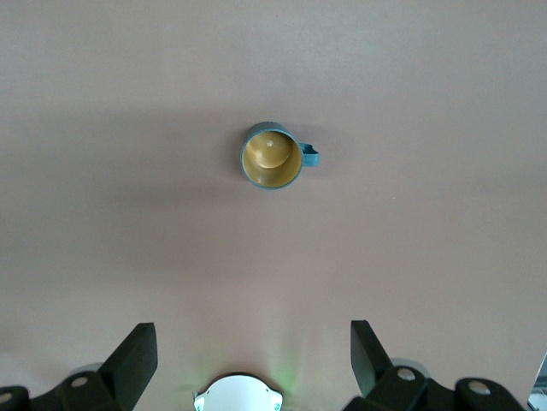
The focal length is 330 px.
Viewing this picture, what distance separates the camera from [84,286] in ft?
1.965

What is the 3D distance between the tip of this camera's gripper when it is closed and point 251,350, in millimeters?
564

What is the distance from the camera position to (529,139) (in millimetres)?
540

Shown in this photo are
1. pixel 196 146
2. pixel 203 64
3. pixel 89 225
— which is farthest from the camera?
pixel 89 225

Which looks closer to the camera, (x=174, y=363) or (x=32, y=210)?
(x=32, y=210)

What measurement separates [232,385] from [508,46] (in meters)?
0.768

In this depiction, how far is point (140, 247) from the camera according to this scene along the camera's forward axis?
1.889ft

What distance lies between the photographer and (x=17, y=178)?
0.520m

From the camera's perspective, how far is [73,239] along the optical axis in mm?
564

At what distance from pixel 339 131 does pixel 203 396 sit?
601 mm

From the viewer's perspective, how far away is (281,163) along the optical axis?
1.744 feet

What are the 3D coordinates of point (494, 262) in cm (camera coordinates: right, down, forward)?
(41.8, 10.6, 62.6)

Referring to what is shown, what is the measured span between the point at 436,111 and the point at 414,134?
4.7 centimetres

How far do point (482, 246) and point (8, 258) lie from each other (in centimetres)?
85.1

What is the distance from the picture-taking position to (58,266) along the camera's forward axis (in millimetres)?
582

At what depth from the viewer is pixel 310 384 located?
720 mm

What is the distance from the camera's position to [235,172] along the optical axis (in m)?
0.536

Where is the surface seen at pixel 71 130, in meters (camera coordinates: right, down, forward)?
(-0.310, -0.116, 0.498)

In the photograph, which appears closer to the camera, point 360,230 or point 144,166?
point 144,166

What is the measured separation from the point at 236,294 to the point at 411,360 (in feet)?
1.351

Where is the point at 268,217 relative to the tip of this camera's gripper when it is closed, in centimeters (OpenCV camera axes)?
(-0.1, -4.2, 40.4)

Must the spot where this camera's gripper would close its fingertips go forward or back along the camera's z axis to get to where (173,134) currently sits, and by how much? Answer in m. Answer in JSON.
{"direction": "forward", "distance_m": 0.344}

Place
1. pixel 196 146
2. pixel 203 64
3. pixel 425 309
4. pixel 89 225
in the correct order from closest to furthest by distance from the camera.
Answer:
pixel 203 64 < pixel 196 146 < pixel 89 225 < pixel 425 309

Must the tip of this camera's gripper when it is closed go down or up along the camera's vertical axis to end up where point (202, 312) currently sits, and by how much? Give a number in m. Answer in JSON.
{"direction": "down", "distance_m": 0.142}

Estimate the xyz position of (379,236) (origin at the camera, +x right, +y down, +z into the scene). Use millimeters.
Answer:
(186, 54, 593)

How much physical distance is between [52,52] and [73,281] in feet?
1.245

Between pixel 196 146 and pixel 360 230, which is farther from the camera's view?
pixel 360 230
